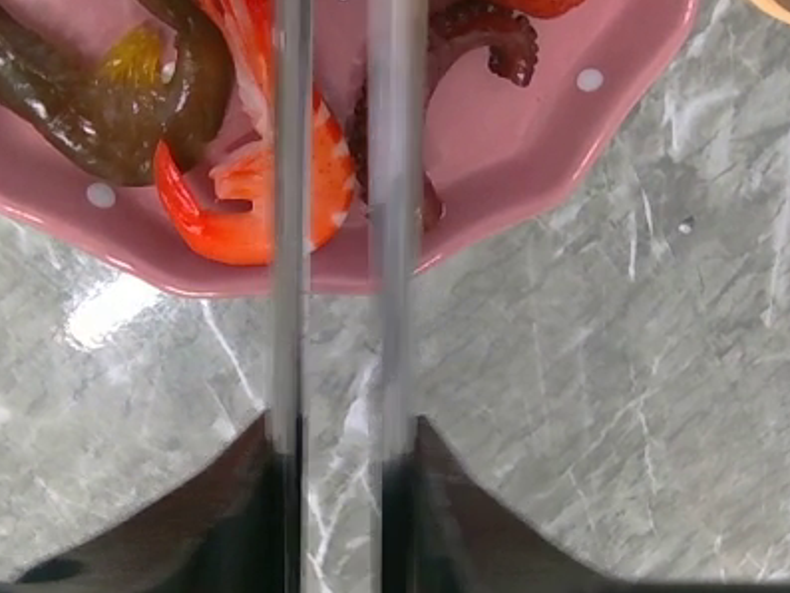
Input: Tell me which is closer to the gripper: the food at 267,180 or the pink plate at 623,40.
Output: The food
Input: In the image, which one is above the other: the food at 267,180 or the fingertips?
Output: The food at 267,180
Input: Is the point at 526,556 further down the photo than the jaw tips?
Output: Yes
